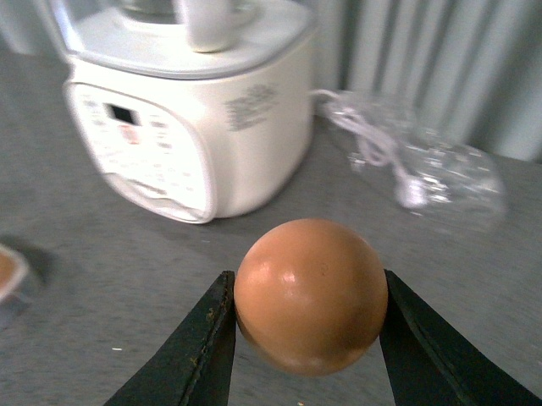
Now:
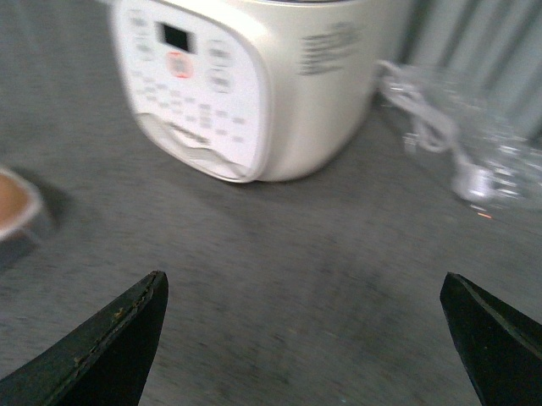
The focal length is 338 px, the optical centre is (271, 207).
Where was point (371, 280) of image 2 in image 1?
hidden
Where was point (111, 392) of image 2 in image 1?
on the gripper
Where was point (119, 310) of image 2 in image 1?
on the gripper
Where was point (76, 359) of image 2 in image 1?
on the gripper
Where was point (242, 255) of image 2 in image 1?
hidden
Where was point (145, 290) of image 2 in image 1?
on the gripper
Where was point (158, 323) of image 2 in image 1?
on the gripper
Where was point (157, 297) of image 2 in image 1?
on the gripper
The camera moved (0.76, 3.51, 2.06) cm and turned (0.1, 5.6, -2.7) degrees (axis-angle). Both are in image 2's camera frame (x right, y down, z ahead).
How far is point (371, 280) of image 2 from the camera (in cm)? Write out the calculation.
Match in image 1: hidden, so can't triangulate
Depth by eye ≈ 26.5 cm
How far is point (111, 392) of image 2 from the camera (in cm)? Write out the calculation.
Match in image 1: it moves with the camera, so can't triangulate
Depth by eye ≈ 7.2 cm
